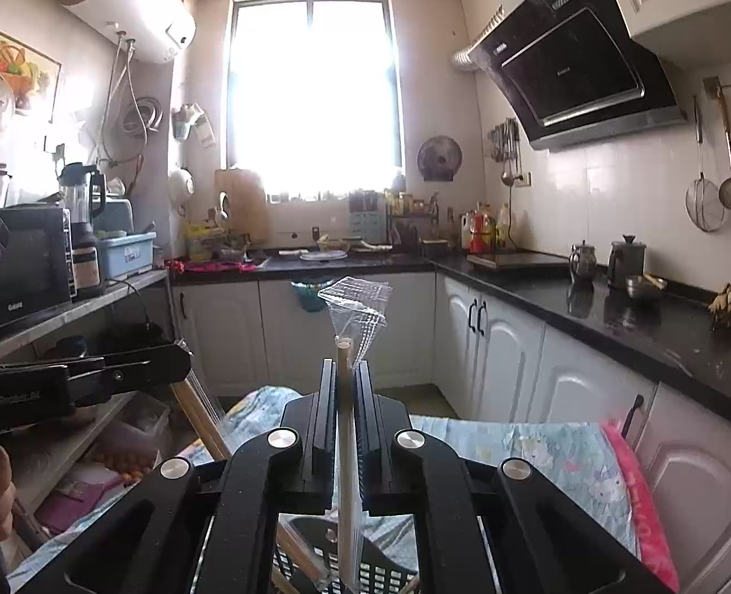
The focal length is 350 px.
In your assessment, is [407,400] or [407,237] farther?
[407,237]

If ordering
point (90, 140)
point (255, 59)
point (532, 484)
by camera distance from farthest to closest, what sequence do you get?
point (255, 59) > point (90, 140) > point (532, 484)

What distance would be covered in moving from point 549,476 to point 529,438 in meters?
0.111

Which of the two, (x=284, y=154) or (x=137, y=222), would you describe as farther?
(x=284, y=154)

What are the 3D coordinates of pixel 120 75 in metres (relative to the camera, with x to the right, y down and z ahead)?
(-1.168, -1.073, 1.079)

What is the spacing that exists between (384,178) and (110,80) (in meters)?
1.665

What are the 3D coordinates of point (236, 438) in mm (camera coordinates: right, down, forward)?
(-240, 269, 578)

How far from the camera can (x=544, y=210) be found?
59.62 inches

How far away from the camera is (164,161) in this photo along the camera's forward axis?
59.20 inches

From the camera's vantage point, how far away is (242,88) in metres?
1.824

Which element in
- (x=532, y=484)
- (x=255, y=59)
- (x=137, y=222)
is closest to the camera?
(x=532, y=484)

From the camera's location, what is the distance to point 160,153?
148.3 cm

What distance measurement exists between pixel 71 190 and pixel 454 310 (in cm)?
151.1

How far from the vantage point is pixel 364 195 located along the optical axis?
200.8cm

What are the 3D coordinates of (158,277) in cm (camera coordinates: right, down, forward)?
(-87.4, -7.6, 126.9)

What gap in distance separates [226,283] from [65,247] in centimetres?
83.4

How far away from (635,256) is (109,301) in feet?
5.658

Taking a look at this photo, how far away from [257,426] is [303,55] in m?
2.236

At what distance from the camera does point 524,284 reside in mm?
1039

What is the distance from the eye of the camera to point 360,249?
1877 mm

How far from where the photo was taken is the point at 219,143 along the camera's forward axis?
1.800 meters

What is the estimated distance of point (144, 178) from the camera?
1.486 m

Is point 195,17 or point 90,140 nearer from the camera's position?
point 90,140
